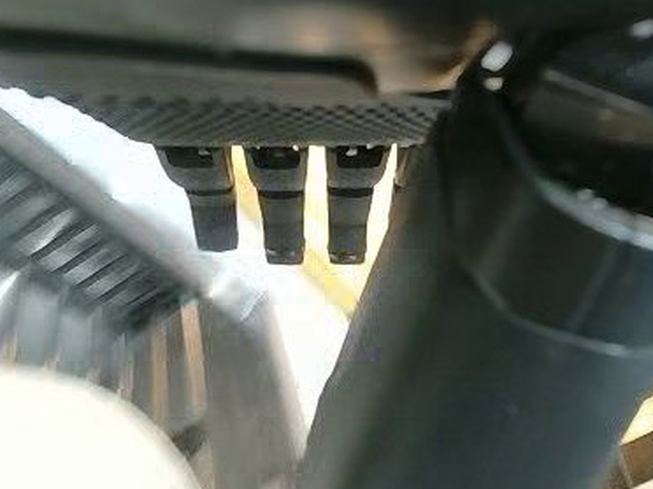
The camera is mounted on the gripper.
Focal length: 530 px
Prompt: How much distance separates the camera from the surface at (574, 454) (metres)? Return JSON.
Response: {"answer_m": 0.052}

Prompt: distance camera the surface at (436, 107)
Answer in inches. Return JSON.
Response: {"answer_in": 2.6}

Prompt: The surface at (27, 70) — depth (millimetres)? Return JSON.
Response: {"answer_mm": 58}

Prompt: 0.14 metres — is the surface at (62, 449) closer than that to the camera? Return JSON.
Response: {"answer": false}

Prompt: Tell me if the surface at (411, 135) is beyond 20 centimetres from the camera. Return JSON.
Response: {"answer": false}

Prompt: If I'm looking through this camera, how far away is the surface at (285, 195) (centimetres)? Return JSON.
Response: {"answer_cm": 14.9}

